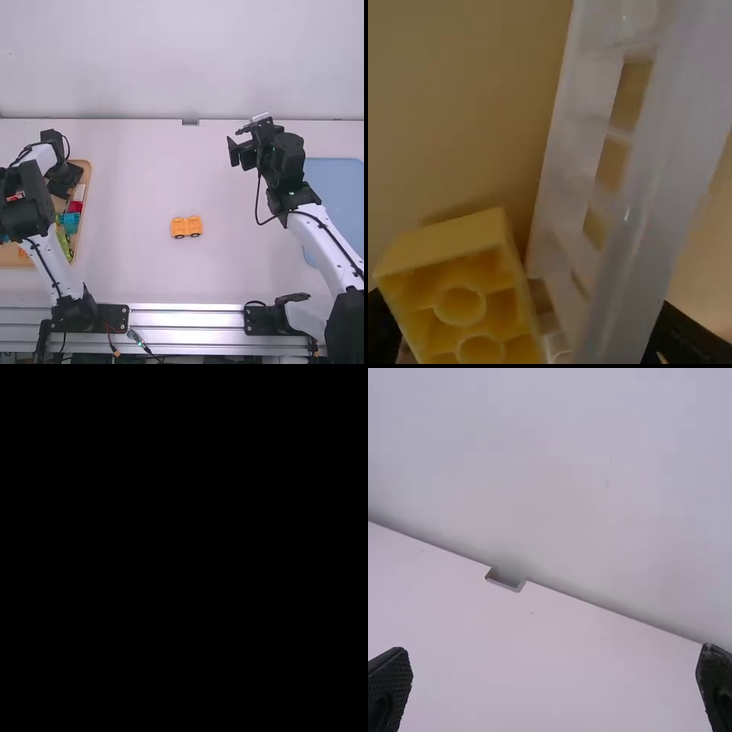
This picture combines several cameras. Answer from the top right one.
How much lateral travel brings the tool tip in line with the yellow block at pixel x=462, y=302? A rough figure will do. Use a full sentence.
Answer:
The arm's lateral step to align the jaws with the yellow block at pixel x=462, y=302 is 1 cm to the left.
